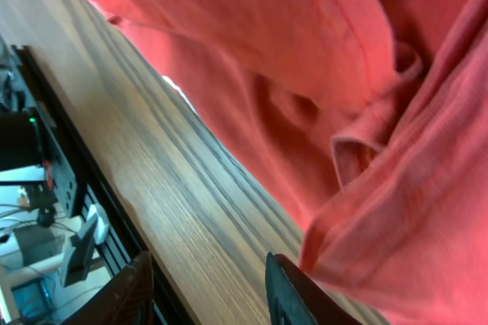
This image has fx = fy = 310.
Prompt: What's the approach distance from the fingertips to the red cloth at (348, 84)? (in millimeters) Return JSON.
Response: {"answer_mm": 23}

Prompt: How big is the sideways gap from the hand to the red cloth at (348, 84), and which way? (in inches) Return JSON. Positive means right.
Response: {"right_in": 1.6}

